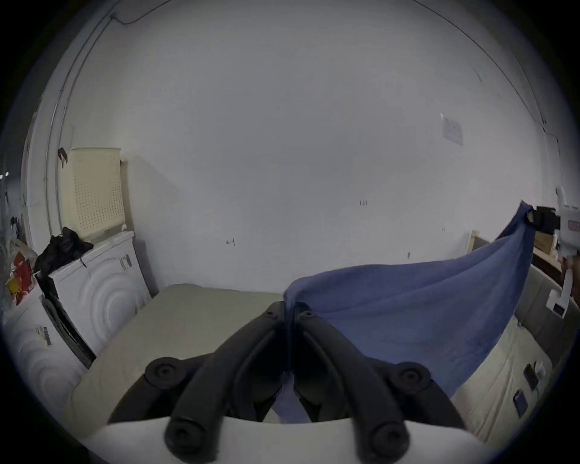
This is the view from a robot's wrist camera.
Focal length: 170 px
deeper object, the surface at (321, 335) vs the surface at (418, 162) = surface at (418, 162)
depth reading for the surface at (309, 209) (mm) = 769
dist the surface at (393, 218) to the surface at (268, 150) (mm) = 692
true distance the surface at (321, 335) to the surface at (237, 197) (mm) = 762
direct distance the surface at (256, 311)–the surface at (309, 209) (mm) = 530
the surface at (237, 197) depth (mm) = 756
